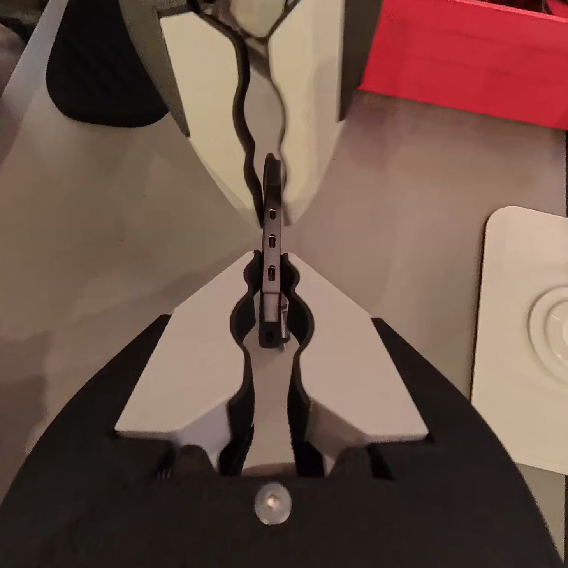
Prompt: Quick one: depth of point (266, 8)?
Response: 12.7 cm.

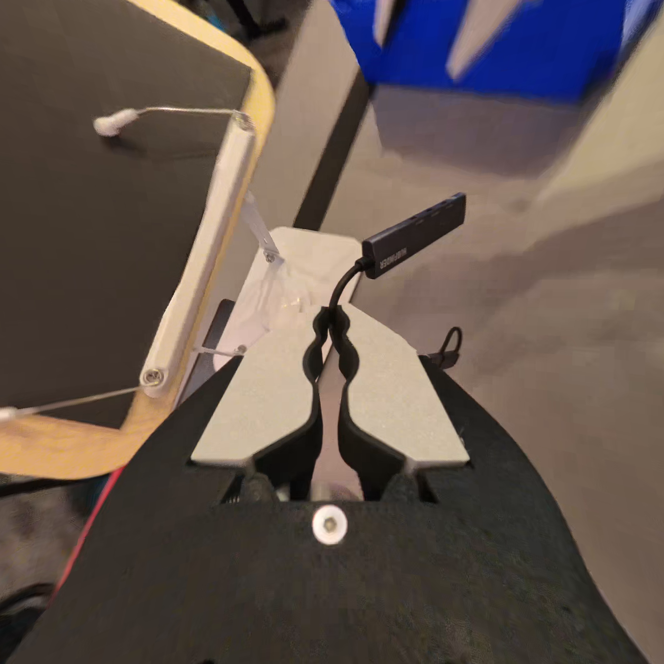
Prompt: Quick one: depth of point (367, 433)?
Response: 6.9 cm.

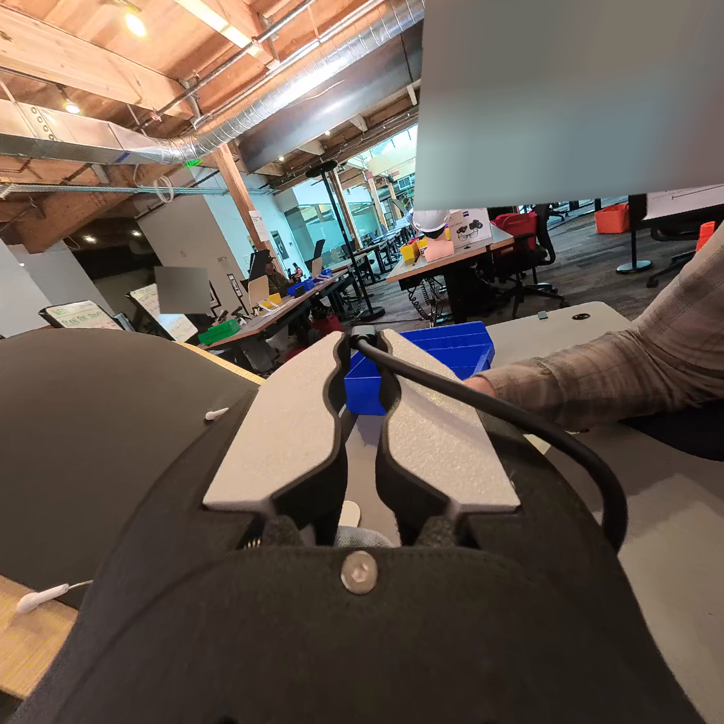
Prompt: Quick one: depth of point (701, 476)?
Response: 32.5 cm.

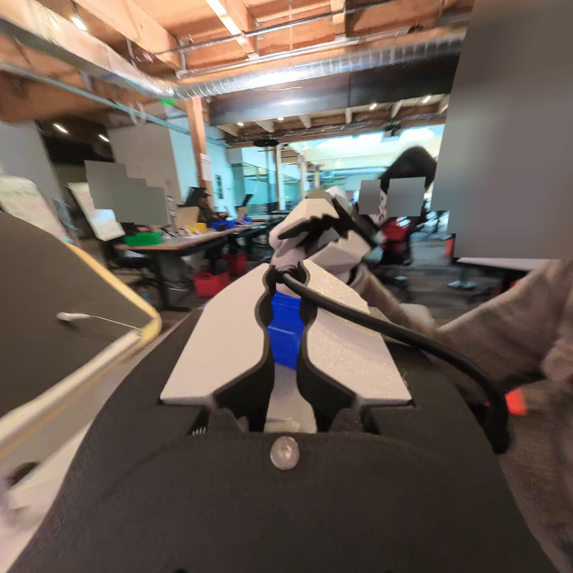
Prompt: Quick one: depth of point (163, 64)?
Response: 386.6 cm.

